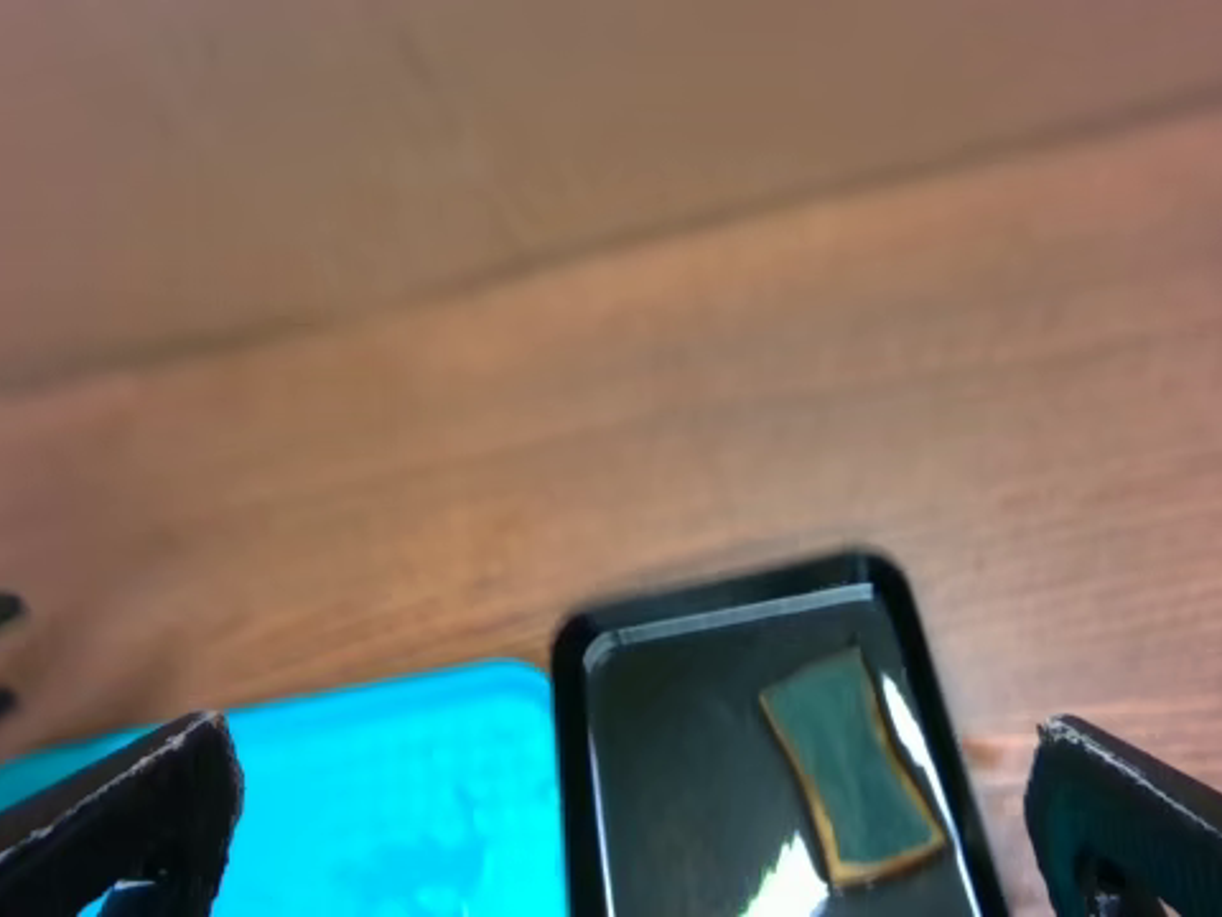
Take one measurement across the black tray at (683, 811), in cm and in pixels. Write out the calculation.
Real size ≈ 19.7 cm
Edge pixels: (562, 763), (950, 731)
Size in pixels = √((950 − 562)² + (763 − 731)²) = 389 px
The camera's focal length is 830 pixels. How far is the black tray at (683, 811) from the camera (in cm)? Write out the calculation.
Depth = focal length × real size / size in pixels = 830 × 19.7 / 389 = 42.0 cm
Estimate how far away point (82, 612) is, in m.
0.60
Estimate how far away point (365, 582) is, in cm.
54.3
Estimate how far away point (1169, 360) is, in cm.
46.7
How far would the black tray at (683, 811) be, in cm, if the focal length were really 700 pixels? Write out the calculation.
Depth = focal length × real size / size in pixels = 700 × 19.7 / 389 = 35.4 cm
